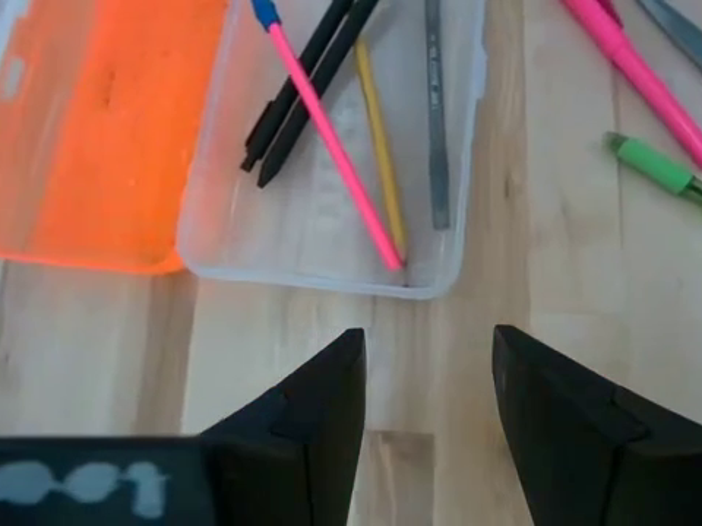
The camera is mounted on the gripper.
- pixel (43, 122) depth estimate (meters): 0.303
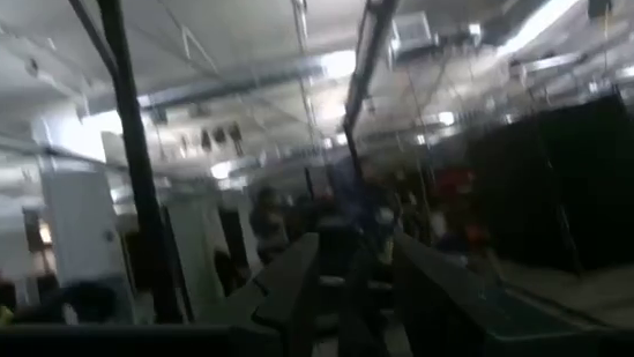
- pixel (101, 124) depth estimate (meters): 3.716
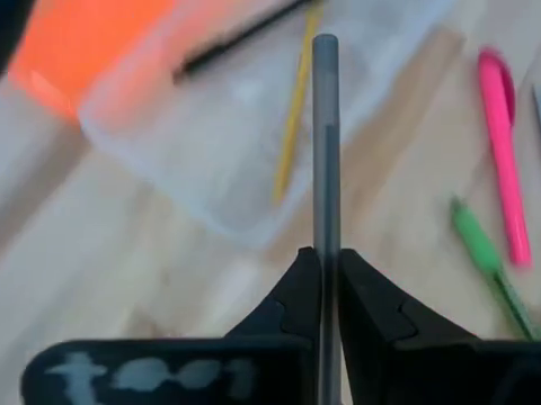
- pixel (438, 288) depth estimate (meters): 0.189
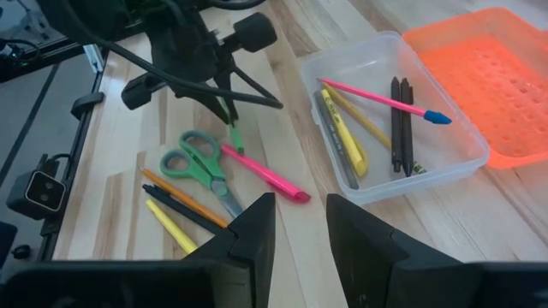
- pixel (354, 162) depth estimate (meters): 0.290
